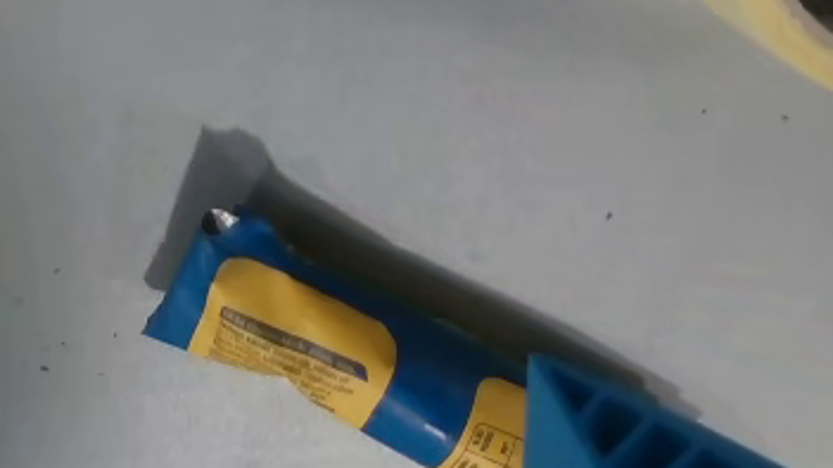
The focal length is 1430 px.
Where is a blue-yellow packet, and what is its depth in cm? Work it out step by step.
Location: (407, 378)
Opposite edges: (334, 411), (387, 299)
Apparent span = sqrt((387 - 334)**2 + (411 - 299)**2) = 124 px
Actual span ~ 3.0 cm
Depth = focal length * actual span / apparent span = 1430 * 3.0 / 124 = 34.6 cm
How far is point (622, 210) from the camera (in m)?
0.359
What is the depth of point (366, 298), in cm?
35.0
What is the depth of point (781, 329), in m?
0.373
